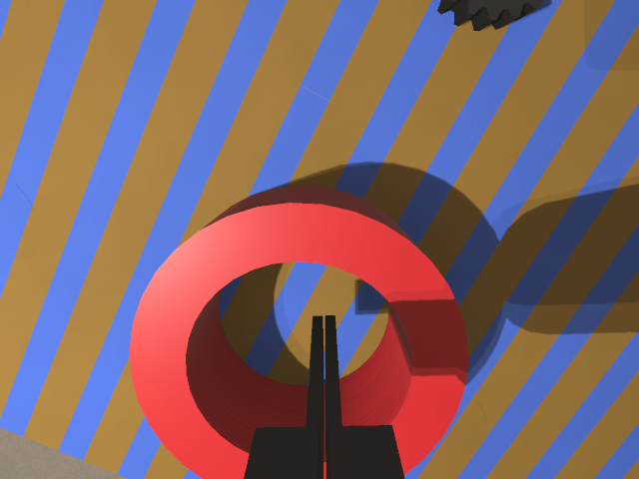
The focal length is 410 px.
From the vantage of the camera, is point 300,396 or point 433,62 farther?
point 300,396

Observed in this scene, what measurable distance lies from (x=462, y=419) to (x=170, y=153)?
0.594ft

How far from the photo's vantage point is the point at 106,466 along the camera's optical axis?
8.03 inches

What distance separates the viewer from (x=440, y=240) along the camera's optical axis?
176 millimetres

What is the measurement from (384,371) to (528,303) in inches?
2.87

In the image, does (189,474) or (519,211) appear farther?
(189,474)

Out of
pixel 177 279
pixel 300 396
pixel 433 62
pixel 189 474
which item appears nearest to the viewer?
pixel 177 279

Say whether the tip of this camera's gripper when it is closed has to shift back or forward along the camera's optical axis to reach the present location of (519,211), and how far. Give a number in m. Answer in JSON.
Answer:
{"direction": "forward", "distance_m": 0.020}

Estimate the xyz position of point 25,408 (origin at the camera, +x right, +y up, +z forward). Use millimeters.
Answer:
(-141, -81, 196)

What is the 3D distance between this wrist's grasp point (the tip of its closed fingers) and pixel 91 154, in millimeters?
119

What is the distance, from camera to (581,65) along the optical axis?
0.523 feet

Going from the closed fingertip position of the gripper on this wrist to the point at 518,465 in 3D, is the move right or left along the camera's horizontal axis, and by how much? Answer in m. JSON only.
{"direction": "right", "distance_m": 0.097}

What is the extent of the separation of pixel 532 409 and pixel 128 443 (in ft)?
0.645

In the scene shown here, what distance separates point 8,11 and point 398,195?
0.544 ft

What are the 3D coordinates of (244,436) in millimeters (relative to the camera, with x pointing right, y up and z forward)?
(-28, -73, 151)

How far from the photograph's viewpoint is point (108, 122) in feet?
0.539

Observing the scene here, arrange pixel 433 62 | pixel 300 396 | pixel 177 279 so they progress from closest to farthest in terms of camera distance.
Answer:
pixel 177 279, pixel 433 62, pixel 300 396

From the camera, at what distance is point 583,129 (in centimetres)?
16.5

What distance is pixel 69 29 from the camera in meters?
0.156

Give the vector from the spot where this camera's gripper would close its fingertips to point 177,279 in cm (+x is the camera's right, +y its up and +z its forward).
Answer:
(-4.7, 2.3, -2.3)

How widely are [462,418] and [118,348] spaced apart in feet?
0.544

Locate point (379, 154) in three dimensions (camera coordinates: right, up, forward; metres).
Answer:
(0.025, 0.035, 0.167)

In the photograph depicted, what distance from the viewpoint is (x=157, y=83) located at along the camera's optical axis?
0.527 feet

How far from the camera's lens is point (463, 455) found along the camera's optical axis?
20.3 centimetres

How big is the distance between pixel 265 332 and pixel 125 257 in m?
0.069

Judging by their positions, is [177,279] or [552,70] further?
[552,70]

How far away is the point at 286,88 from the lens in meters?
0.161
